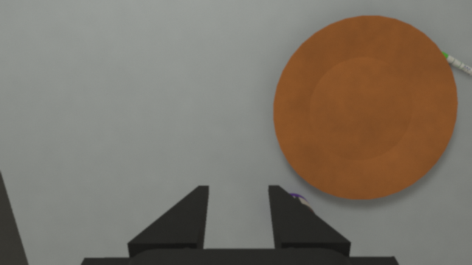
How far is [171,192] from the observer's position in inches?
22.25

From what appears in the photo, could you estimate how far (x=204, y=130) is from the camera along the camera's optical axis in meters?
0.551

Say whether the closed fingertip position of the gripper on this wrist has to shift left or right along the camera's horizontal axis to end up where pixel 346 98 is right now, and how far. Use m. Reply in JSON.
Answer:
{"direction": "right", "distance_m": 0.164}

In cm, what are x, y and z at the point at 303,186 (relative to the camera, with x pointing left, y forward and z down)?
(-10.5, 56.6, 8.3)

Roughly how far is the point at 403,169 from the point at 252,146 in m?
0.231

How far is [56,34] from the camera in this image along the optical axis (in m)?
0.529

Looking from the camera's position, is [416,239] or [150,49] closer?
[150,49]

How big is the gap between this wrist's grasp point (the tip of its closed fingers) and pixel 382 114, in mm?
433

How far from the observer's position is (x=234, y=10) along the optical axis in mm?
526

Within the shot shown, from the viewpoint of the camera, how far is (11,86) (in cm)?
53.9

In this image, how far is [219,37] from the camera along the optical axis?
532 mm

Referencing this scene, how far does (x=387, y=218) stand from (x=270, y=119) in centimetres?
24.5

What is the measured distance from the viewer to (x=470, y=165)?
1.848ft

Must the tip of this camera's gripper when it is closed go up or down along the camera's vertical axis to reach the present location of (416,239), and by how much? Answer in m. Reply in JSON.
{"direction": "down", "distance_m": 0.143}

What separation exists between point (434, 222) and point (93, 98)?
565mm

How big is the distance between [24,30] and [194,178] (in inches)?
12.97

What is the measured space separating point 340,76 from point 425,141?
162mm

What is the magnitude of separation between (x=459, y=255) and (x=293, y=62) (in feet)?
1.354

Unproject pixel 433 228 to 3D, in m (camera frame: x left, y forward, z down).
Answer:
(-0.314, 0.578, 0.153)

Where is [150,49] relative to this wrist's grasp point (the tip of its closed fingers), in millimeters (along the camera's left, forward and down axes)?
(126, 356, -150)

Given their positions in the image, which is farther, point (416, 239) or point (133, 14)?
point (416, 239)

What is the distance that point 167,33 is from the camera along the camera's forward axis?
53.0 cm

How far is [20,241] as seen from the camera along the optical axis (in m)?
1.404

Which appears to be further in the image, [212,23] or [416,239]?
[416,239]

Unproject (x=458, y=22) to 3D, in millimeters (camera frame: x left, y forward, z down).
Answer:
(-326, 532, -162)
